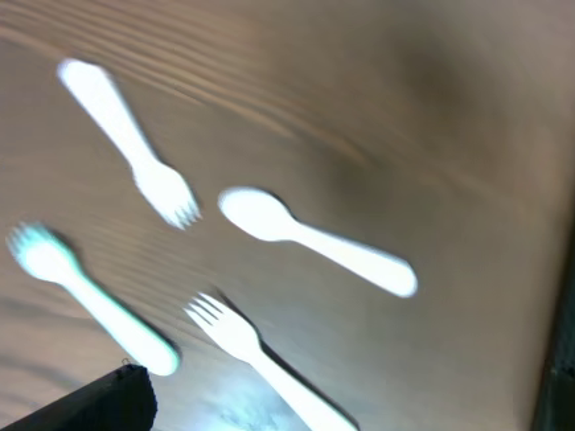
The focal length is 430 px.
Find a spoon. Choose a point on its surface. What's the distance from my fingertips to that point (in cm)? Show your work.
Where the fingertips would meet: at (342, 390), depth ≈ 9.5 cm
Spoon: at (315, 243), depth ≈ 34.1 cm
Ahead = object depth − fingertip depth = 34.1 − 9.5 = 24.6 cm
Right of the fingertips ≈ -2.4 cm
Down from the fingertips ≈ -2.9 cm
Distance = √(ahead² + right² + down²) = √(24.6² + (-2.4)² + (-2.9)²) = 24.9 cm
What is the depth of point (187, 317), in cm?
32.9
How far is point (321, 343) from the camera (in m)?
0.33
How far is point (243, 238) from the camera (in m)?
0.34
